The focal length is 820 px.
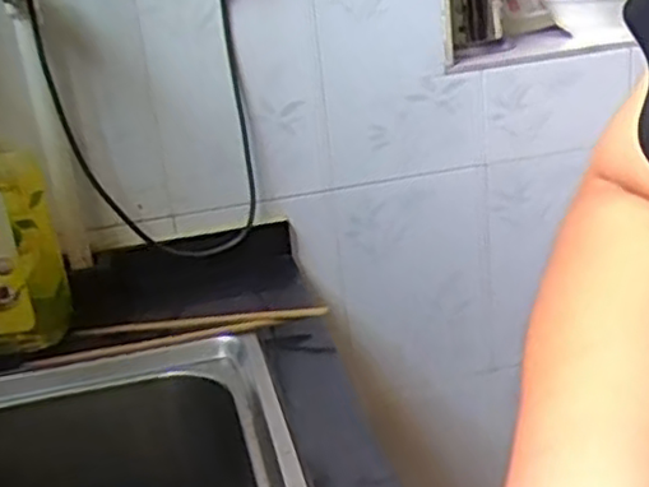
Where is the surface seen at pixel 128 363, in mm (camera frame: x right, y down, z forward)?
(-191, 117, 798)

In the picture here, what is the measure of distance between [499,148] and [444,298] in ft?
0.745

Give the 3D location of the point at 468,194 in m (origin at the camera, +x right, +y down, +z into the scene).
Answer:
(0.188, -0.064, 1.069)

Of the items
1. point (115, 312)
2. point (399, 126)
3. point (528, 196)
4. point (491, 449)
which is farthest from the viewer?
point (491, 449)

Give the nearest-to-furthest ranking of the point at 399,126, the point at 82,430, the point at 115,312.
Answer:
the point at 82,430 → the point at 115,312 → the point at 399,126

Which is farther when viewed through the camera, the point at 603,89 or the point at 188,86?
the point at 603,89

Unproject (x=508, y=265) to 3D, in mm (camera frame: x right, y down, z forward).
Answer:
(261, 32, 1167)

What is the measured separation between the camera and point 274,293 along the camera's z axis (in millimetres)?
1026

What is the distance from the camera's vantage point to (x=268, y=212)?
3.314 feet

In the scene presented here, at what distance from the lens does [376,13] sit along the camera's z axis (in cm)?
97.1

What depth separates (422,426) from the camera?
1209mm

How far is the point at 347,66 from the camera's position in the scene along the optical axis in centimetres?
98.3

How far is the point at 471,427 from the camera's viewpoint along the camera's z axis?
1.232m

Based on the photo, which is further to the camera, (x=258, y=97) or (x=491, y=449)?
(x=491, y=449)

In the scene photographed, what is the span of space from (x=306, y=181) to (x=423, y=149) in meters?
0.152

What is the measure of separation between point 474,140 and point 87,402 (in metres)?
0.562

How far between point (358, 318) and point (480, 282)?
187 mm

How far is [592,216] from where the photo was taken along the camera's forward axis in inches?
12.34

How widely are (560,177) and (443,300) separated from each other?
235mm

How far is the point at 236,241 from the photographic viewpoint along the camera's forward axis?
1.009 meters

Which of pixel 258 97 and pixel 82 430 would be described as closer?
pixel 82 430

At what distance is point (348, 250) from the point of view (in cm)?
105.7

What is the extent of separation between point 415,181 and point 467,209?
0.301 feet
